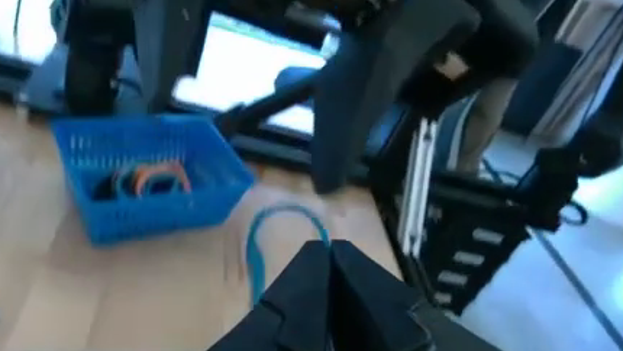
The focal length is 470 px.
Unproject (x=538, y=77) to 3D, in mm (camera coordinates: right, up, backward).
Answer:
(1529, 662, -3276)

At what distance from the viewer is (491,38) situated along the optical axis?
0.614 ft

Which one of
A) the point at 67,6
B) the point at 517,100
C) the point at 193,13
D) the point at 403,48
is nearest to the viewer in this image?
the point at 193,13

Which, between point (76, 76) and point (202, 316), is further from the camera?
point (76, 76)

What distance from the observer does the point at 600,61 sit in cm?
328.9

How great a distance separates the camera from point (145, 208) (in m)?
0.364

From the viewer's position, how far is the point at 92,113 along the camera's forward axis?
47.7cm

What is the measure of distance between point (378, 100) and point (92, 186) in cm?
34.6

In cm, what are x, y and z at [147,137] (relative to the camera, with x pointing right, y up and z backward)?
(-16.2, 3.8, -45.1)

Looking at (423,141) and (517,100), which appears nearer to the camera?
(423,141)

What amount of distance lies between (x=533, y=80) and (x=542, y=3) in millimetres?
2170

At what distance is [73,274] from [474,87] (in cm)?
30.8

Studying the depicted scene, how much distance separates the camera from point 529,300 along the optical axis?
1.994 m

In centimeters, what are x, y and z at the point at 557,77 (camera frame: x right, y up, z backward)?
(169.0, 67.5, -334.6)

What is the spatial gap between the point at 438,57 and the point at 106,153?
0.356 metres

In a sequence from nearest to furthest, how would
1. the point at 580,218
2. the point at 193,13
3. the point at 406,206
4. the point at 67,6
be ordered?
the point at 193,13, the point at 67,6, the point at 406,206, the point at 580,218

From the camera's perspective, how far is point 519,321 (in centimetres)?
185.6

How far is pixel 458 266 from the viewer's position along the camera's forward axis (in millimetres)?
688

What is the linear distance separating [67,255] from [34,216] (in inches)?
2.03

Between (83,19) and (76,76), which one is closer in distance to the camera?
(83,19)

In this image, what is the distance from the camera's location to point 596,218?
2996mm

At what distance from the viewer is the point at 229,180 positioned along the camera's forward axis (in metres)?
0.450
